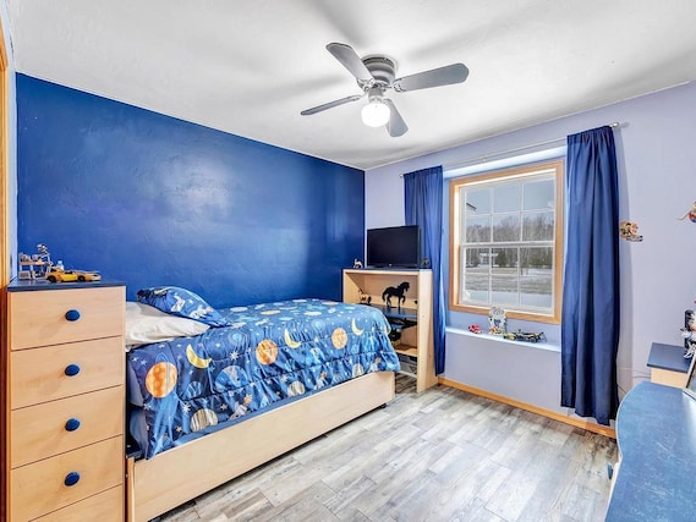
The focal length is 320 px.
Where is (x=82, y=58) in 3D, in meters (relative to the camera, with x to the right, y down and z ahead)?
(-1.55, -1.19, 1.91)

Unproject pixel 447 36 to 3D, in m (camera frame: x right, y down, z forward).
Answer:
(0.52, -1.18, 1.69)

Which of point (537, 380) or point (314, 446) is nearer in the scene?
point (314, 446)

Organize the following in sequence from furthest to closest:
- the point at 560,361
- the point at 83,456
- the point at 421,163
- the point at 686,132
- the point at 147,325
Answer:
the point at 421,163, the point at 560,361, the point at 686,132, the point at 147,325, the point at 83,456

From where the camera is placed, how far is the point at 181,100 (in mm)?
2431

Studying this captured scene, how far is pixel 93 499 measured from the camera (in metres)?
1.46

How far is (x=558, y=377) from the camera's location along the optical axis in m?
2.69

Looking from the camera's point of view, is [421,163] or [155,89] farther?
[421,163]

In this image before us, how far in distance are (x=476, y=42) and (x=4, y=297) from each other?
2.48m

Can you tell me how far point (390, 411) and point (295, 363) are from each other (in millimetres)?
1162

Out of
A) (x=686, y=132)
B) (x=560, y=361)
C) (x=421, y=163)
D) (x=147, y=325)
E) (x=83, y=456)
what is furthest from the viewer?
(x=421, y=163)

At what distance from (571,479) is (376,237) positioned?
2.71 m

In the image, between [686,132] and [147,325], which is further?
[686,132]

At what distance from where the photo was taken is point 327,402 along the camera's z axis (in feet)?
7.93

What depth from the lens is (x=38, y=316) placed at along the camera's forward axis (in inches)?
52.3

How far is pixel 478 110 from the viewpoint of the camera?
255cm

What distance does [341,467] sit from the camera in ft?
6.79

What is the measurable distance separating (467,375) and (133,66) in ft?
12.1

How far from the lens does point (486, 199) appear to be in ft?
11.1

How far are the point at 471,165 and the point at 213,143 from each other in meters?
2.46

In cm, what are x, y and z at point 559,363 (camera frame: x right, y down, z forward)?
(177, 86, 268)

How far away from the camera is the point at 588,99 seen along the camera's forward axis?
236 cm

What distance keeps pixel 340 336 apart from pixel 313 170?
2.07 m
